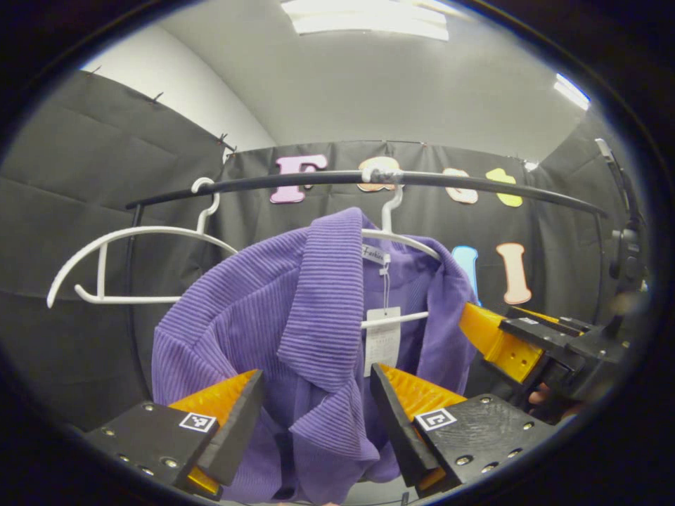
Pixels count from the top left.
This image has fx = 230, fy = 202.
Work out how far the purple jacket @ <282, 309> is from the camera's viewpoint.
[1] 153 millimetres [2] 102 millimetres [3] 229 millimetres
1
What is the depth value of the paper tag @ <382, 339>?
[1] 25 millimetres [2] 223 millimetres [3] 52 millimetres [4] 108 millimetres
2
Please determine whether the spot at <254, 239> is closer to the camera than the spot at <316, 365>.
[1] Yes [2] No
2
depth of the spot at <454, 109>
[1] 3148 millimetres [2] 1624 millimetres
2
Give the depth of the spot at <197, 272> relative to the camera.
[1] 281 millimetres [2] 519 millimetres [3] 958 millimetres
3
